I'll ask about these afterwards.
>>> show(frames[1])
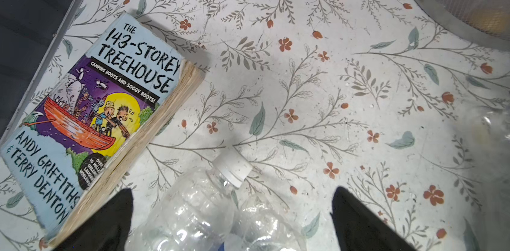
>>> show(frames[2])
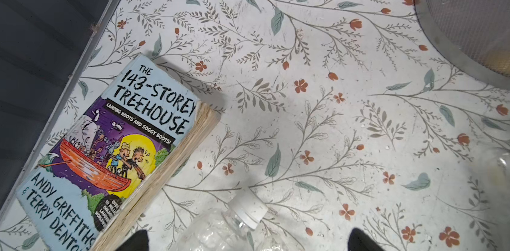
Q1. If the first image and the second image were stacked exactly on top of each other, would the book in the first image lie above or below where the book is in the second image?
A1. Above.

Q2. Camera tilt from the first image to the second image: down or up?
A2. Up.

